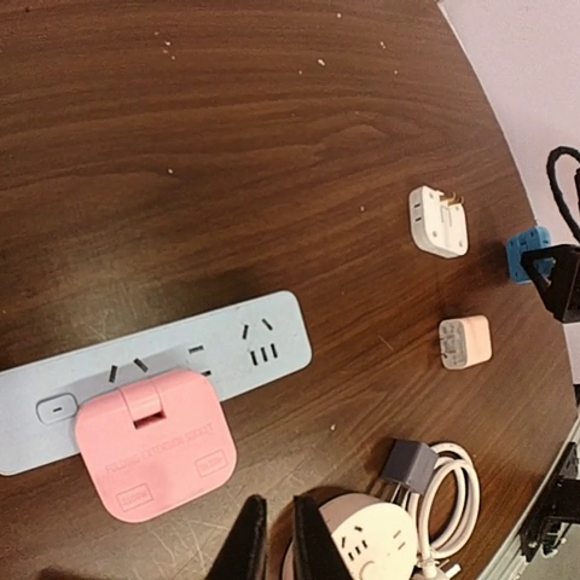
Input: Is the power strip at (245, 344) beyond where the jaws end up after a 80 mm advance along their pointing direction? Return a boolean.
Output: True
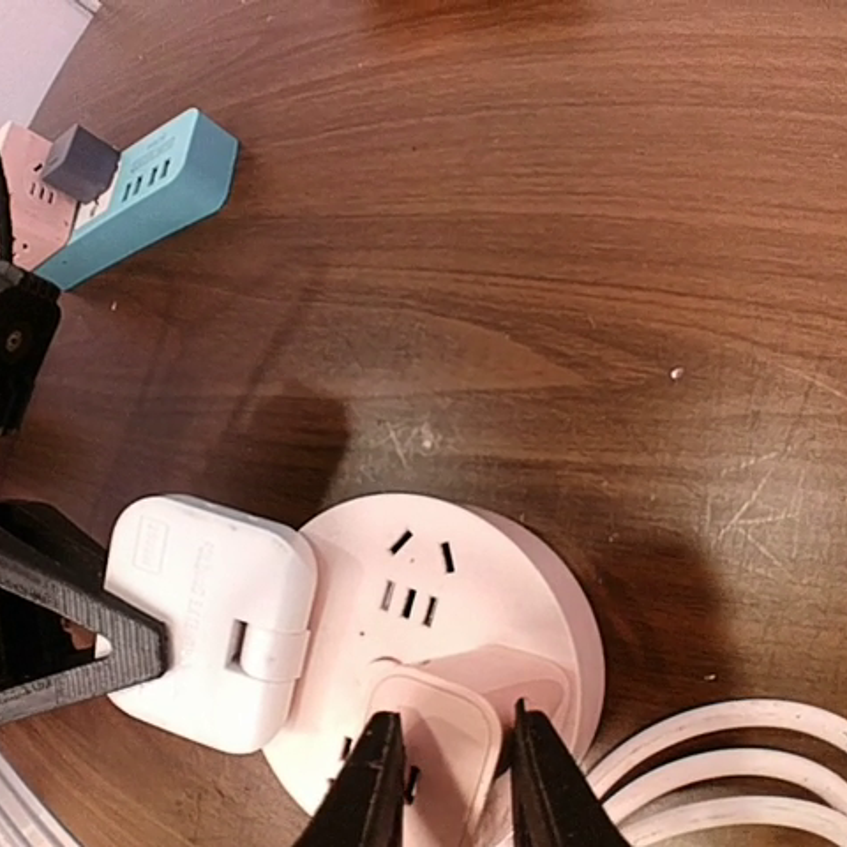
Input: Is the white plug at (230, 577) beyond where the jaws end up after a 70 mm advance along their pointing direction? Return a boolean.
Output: False
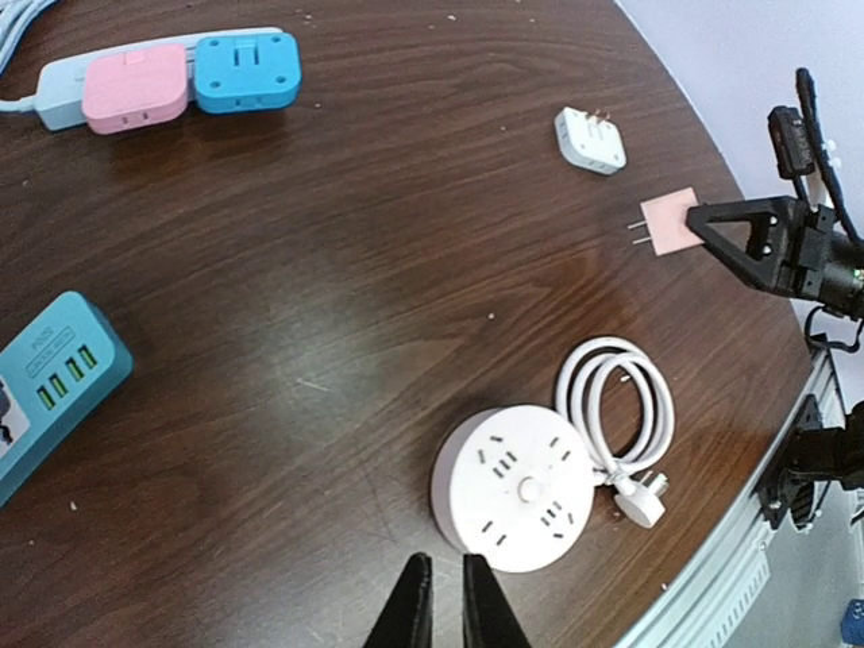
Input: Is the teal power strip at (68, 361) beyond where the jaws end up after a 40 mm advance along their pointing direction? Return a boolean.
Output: True
